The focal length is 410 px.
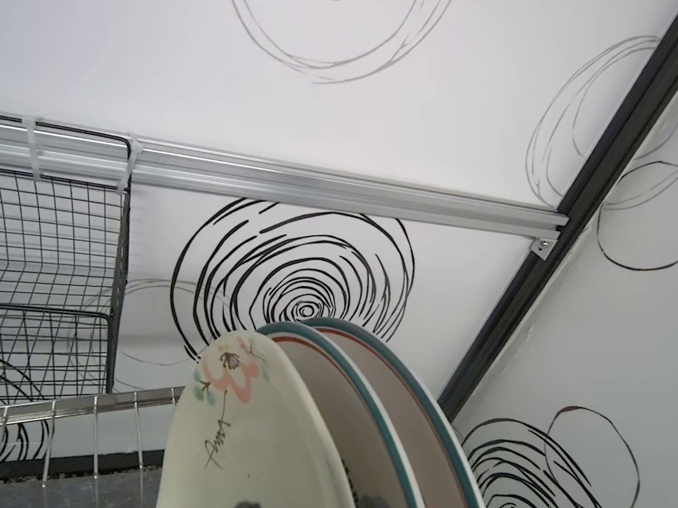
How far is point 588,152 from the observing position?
53.0cm

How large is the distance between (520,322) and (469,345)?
8.9 cm

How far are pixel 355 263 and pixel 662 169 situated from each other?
35.5 centimetres

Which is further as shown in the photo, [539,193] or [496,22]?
[539,193]

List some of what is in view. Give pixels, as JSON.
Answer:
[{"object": "cream flowered plate", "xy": [262, 428]}]

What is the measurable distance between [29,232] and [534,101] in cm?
52.8

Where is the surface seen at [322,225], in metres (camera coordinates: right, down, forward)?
(-0.022, -0.029, 0.473)

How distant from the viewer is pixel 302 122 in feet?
1.307

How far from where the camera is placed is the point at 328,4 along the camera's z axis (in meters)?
0.356

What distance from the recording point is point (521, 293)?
0.603m

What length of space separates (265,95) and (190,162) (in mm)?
90

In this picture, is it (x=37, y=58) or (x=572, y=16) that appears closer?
(x=37, y=58)

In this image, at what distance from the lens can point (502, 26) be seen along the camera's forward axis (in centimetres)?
41.5

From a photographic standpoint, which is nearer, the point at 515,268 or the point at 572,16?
the point at 572,16

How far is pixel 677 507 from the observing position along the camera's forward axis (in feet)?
1.407

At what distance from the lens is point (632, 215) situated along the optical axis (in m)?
0.509

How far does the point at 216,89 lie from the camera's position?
0.359 metres

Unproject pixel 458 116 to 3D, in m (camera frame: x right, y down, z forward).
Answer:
(0.124, -0.133, 0.450)
